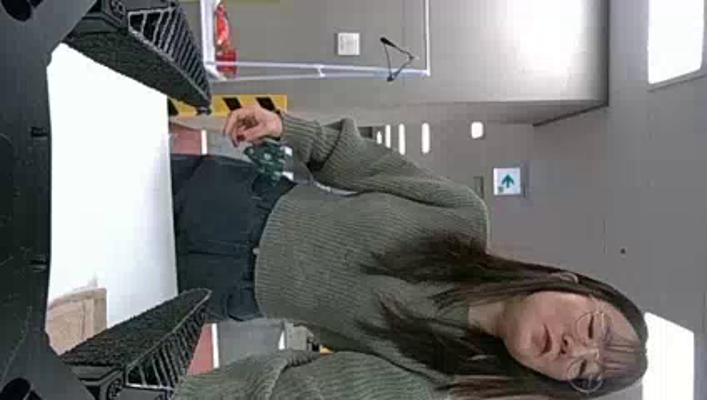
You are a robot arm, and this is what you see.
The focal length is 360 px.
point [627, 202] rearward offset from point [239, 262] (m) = 1.4
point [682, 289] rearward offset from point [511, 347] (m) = 1.1
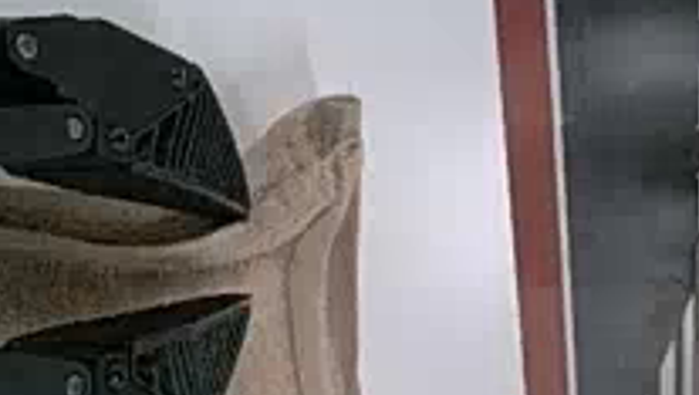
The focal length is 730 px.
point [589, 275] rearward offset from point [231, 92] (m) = 3.2
